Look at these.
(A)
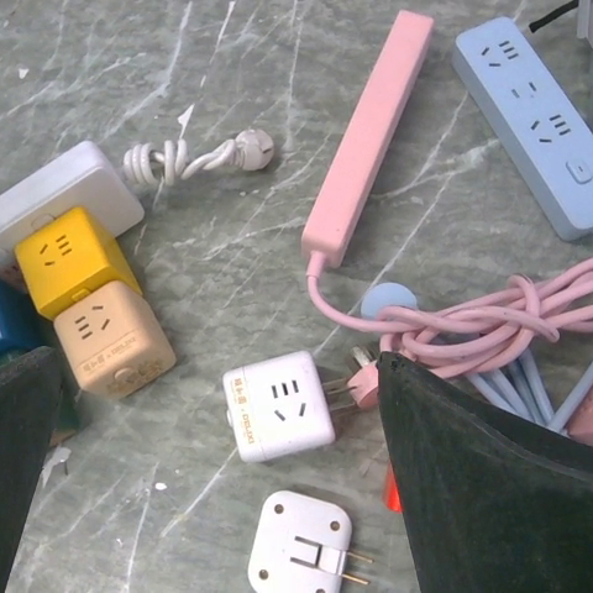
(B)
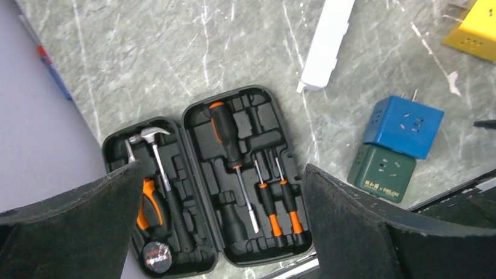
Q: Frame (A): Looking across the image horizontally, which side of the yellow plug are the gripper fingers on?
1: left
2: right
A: 2: right
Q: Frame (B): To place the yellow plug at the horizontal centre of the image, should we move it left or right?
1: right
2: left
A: 2: left
